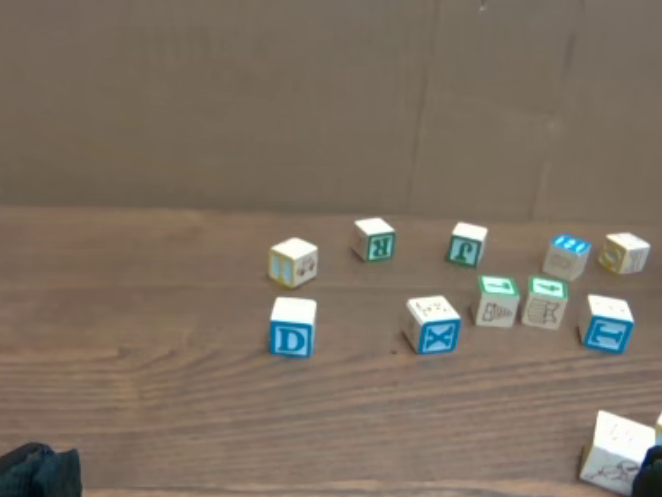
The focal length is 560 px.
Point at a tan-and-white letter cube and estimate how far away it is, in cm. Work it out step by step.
Location: (614, 456)
Opposite edges: (605, 487), (628, 420)
Size in pixels = sqrt((628 - 605)**2 + (487 - 420)**2) = 71 px
Real size ~ 3.9 cm
Distance from the camera = focal length * real size / size in pixels = 560 * 3.9 / 71 = 30.8 cm
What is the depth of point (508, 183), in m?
0.63
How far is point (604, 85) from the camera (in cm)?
58.3
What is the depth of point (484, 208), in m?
0.65
